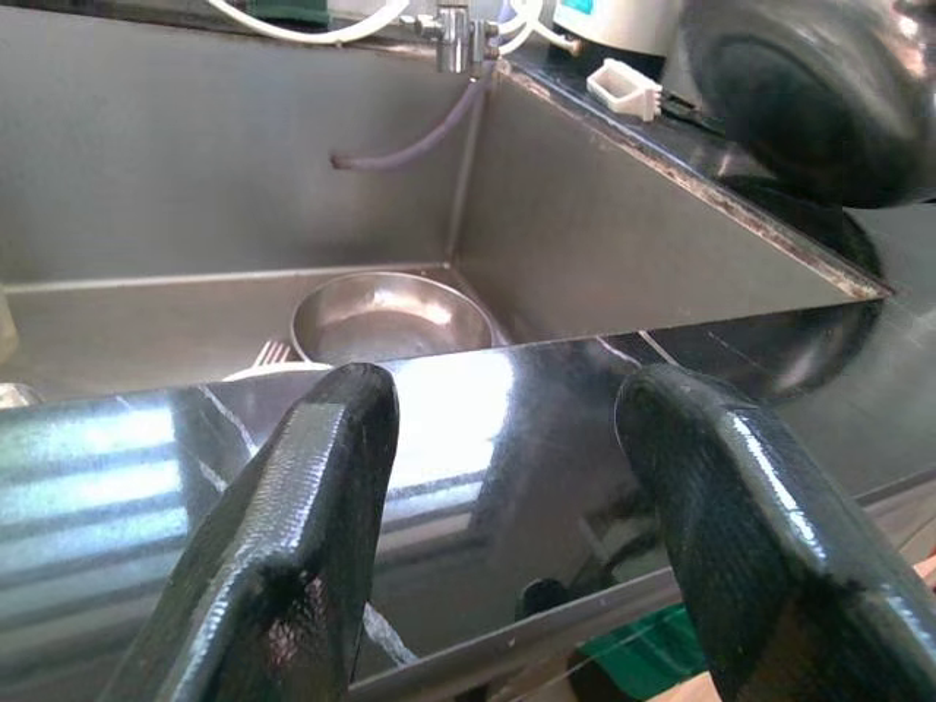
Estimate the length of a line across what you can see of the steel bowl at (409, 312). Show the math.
Real size ~ 16.8 cm
Edge pixels: (293, 324), (477, 306)
Apparent size = sqrt((477 - 293)**2 + (324 - 306)**2) = 185 px
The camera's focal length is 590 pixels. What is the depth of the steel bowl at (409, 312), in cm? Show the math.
Depth = focal length * real size / apparent size = 590 * 16.8 / 185 = 53.6 cm
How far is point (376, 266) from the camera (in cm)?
62.2
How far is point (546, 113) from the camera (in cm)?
47.9
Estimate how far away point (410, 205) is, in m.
0.599
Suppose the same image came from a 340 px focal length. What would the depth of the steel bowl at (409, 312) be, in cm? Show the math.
Depth = focal length * real size / apparent size = 340 * 16.8 / 185 = 30.9 cm
